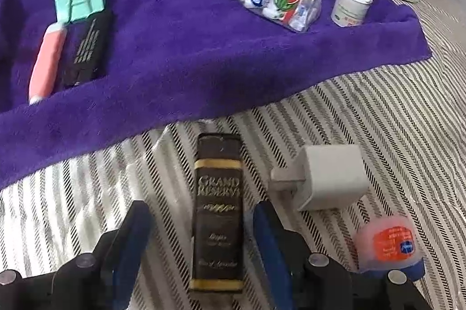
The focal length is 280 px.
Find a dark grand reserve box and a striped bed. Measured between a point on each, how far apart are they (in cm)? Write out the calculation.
Dark grand reserve box: at (218, 212), depth ~ 11.5 cm
Striped bed: at (430, 185), depth ~ 12.7 cm
Gap in the image plane ~ 13.6 cm
Depth gap = 12.7 - 11.5 = 1.2 cm
Distance = sqrt(gap in the image plane**2 + depth gap**2) = sqrt(13.6**2 + 1.2**2) = 13.7 cm
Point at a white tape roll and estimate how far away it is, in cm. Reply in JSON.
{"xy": [350, 5], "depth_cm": 17.6}
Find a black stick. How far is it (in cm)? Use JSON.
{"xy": [86, 49], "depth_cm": 16.2}
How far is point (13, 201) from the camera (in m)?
0.127
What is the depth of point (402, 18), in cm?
16.2
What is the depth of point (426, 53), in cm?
18.3
